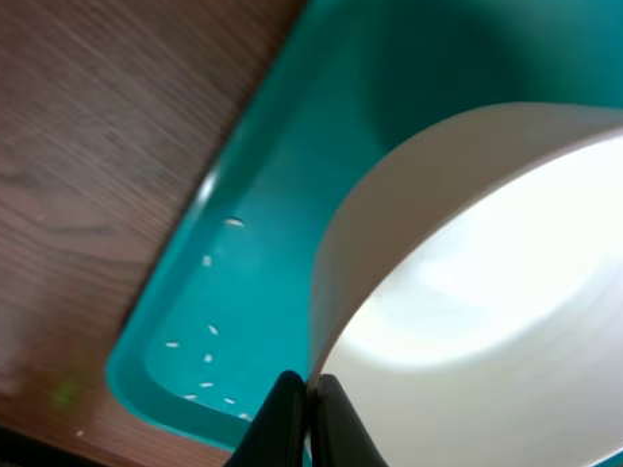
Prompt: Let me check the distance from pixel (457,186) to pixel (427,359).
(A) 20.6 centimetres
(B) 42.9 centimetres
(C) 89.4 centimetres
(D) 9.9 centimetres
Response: D

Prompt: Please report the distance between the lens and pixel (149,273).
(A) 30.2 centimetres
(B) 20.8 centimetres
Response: B

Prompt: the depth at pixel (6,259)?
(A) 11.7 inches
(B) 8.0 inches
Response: B

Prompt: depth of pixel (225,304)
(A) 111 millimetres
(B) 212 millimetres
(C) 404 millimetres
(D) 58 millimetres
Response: B

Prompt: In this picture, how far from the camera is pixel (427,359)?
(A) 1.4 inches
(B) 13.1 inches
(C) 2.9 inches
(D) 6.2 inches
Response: D

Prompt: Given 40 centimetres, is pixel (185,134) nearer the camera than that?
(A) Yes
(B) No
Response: A

